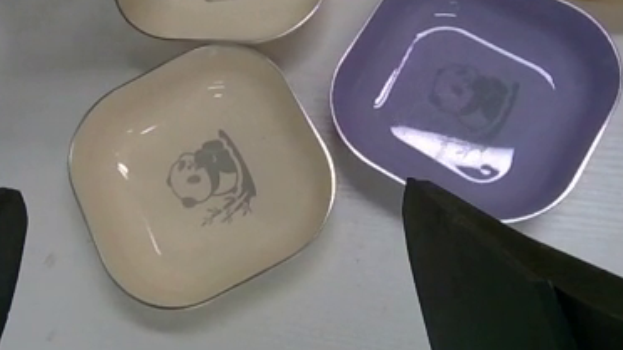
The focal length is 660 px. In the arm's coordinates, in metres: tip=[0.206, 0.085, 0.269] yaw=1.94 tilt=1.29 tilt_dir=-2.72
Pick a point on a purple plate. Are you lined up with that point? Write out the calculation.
Purple plate: pixel (476, 89)
Going straight down, the gripper lands at: (306, 320)
Error right in the picture ≈ 0.111 m
Error up in the picture ≈ 0.132 m
Picture right, in the arm's axes = (cos(yaw), sin(yaw)) = (cos(1.94), sin(1.94)) = (-0.361, 0.933)
Picture up, in the arm's axes = (-sin(yaw), cos(yaw)) = (-0.933, -0.361)
Move = error right × picture right + error up × picture up = 0.111 × (-0.361, 0.933) + 0.132 × (-0.933, -0.361) = (-0.163, 0.056) m
Target = tip + move = (0.206, 0.085) + (-0.163, 0.056) = (0.043, 0.141) m
Distance to move = √((-0.163)² + 0.056²) = 0.172 m
Lined up (within 0.02 m)? 0.172 ≥ 0.02, so no
